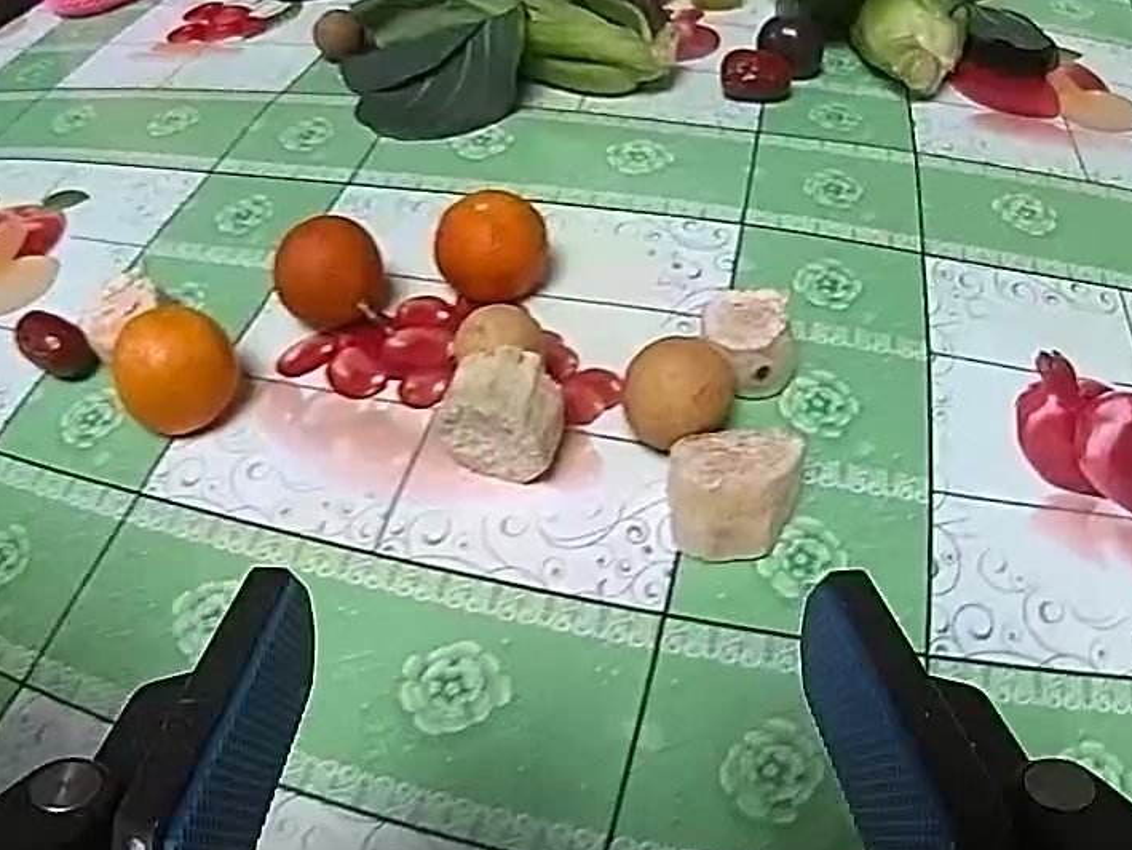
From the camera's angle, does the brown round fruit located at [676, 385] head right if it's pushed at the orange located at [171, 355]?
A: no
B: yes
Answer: A: no
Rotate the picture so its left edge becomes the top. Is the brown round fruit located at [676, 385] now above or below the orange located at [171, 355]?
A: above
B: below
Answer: B: below
